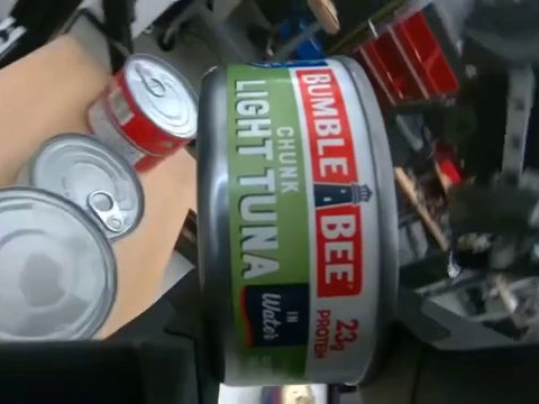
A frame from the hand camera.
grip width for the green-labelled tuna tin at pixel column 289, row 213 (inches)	1.4
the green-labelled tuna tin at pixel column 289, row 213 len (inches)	2.7
